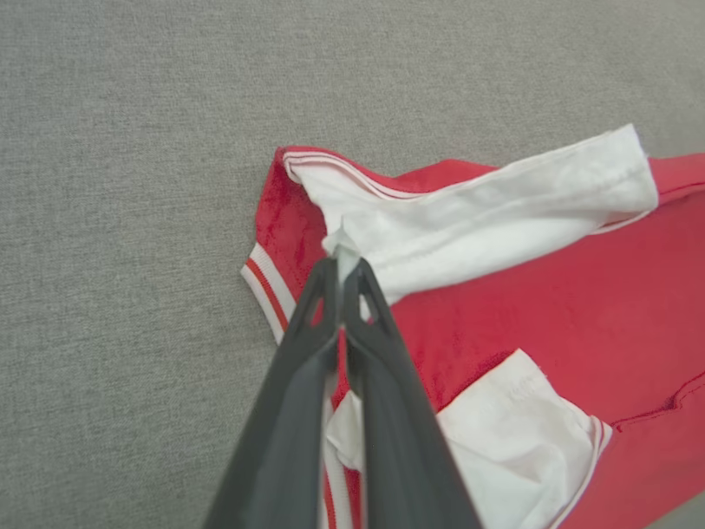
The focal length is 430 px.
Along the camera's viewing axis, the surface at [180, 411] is 0.158 m out.
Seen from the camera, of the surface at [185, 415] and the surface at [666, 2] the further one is the surface at [666, 2].
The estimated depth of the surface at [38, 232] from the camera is 0.157 m.
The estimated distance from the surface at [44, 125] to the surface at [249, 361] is 0.135 m.
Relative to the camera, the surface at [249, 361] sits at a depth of 0.171 m.
